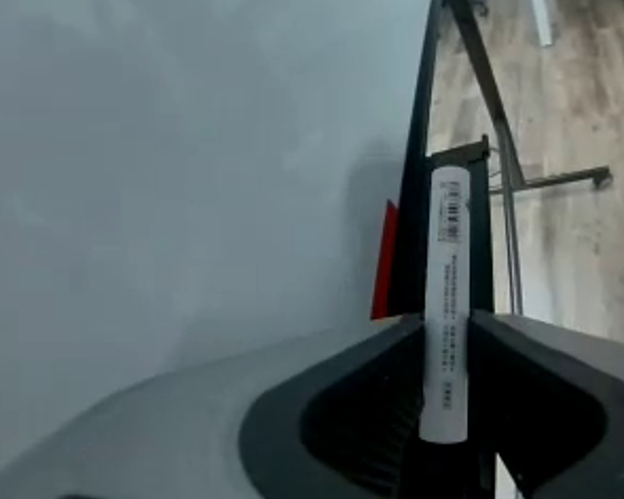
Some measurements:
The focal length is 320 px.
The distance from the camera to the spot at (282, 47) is 4.0 in.
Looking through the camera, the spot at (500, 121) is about 24.3 in away.
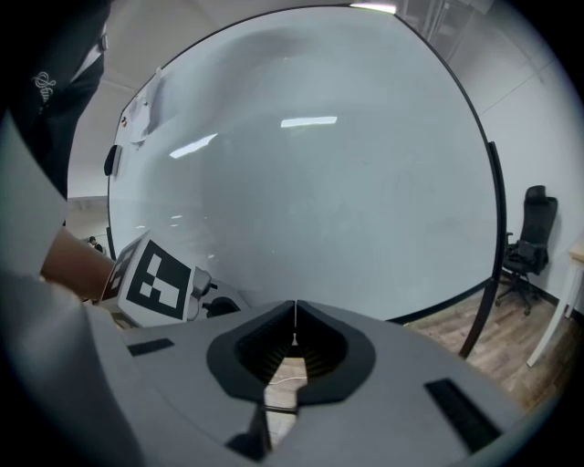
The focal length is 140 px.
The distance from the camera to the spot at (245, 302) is 8.0 in.
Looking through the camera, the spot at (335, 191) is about 6.8 in away.
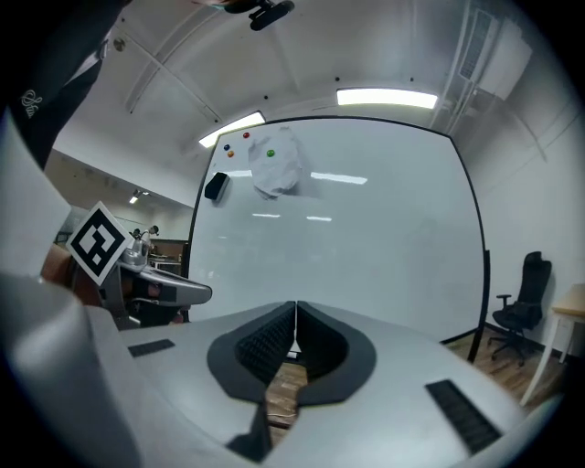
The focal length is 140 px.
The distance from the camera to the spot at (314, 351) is 2.9 in.
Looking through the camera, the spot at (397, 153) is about 16.1 in away.
